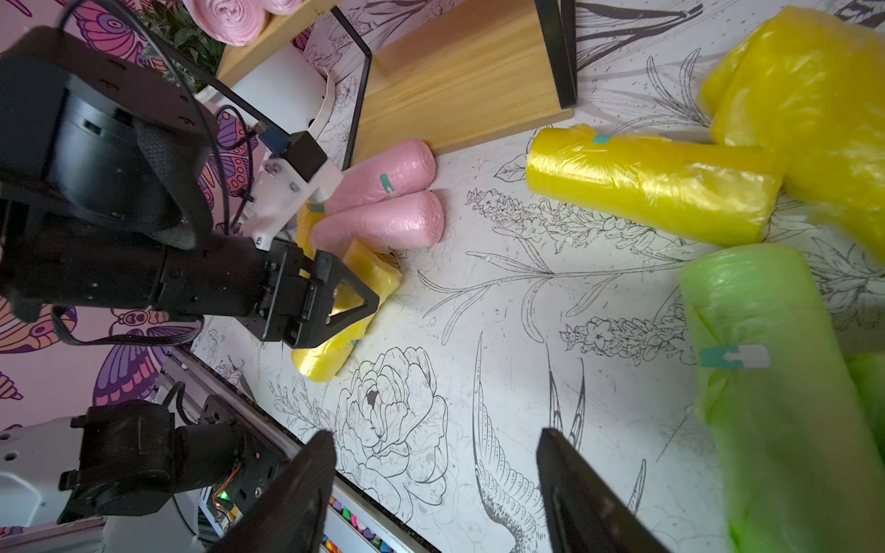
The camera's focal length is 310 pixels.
Let me know whether the pale pink roll at (401, 223) exceeds 2.4cm in width.
yep

how far between the pale pink roll at (401, 223) and the green roll at (779, 406)
A rough figure will do.
Straight line: 26cm.

Need the closer of the green roll at (779, 406) and the pale pink roll at (401, 223) to the camera.
That would be the green roll.

what depth is the yellow roll at (699, 191) at
A rough figure will do.
I'd estimate 17cm.

